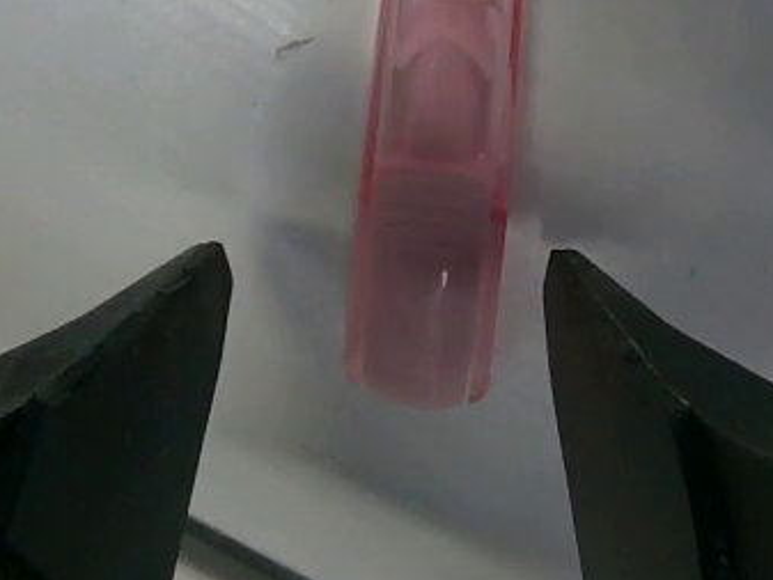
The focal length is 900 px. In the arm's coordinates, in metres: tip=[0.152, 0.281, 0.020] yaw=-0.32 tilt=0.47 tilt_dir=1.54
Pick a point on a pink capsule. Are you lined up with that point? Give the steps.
Pink capsule: pixel (446, 76)
Going straight down, the gripper lands at: (383, 265)
Offset right in the image ≈ 0.009 m
Offset up in the image ≈ 0.033 m
Image right, in the arm's axes = (cos(yaw), sin(yaw)) = (cos(-0.32), sin(-0.32)) = (0.949, -0.315)
Image up, in the arm's axes = (-sin(yaw), cos(yaw)) = (0.315, 0.949)
Move = offset right · image right + offset up · image up = 0.009 · (0.949, -0.315) + 0.033 · (0.315, 0.949) = (0.019, 0.028) m
Goal = tip + move = (0.152, 0.281) + (0.019, 0.028) = (0.171, 0.309) m
Distance to move = √(0.019² + 0.028²) = 0.034 m
Lined up (within 0.02 m)? 0.034 ≥ 0.02, so no
